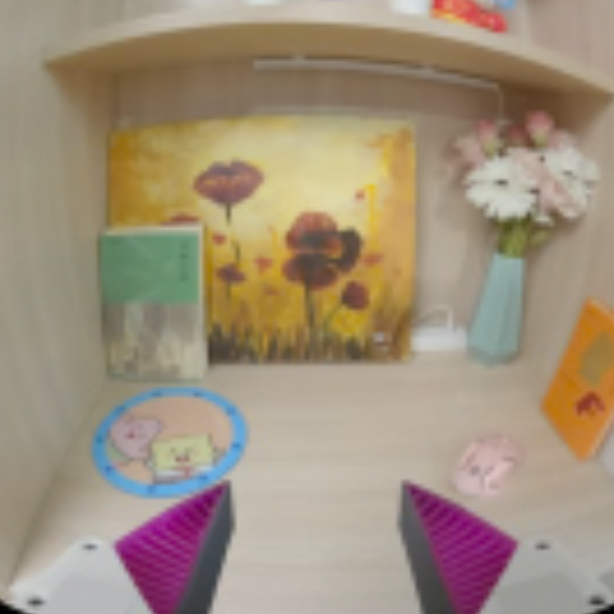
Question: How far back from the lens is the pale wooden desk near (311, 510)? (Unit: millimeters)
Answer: 401

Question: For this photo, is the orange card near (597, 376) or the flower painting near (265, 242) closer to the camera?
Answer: orange card

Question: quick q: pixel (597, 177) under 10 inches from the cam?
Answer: No

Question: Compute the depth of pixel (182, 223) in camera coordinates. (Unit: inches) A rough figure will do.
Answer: 24

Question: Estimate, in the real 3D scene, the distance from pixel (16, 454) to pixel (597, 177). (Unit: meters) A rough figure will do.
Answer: 0.82

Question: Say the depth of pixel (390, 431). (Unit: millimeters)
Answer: 517

